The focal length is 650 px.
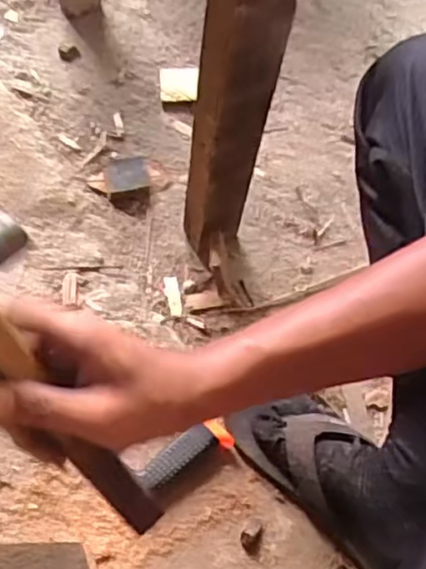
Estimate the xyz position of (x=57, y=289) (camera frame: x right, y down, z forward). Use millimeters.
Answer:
(-192, 8, 782)

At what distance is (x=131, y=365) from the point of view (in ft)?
1.188

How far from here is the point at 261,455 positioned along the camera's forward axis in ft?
2.309

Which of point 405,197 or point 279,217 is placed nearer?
point 405,197

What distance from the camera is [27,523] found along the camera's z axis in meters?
0.663

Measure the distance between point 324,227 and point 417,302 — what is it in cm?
49.0

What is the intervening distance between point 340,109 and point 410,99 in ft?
1.197

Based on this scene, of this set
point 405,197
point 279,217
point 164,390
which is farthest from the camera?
point 279,217

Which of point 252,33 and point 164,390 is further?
point 252,33

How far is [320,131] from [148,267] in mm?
320

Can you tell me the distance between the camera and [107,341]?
362 mm

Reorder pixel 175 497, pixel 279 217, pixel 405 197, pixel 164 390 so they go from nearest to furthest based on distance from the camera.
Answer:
pixel 164 390
pixel 405 197
pixel 175 497
pixel 279 217

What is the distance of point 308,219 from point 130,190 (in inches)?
9.44

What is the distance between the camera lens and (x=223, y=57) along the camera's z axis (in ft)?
1.811

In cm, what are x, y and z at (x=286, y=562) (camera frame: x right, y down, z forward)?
(7.5, 29.1, 67.3)

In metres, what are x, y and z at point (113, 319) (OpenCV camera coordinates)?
(-0.121, 0.043, 0.774)

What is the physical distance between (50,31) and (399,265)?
0.766 m

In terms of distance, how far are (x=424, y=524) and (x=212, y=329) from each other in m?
0.328

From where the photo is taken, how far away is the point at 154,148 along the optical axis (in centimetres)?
92.4

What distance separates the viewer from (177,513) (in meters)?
0.678

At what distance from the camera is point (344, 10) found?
1062mm

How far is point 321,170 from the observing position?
0.927 meters
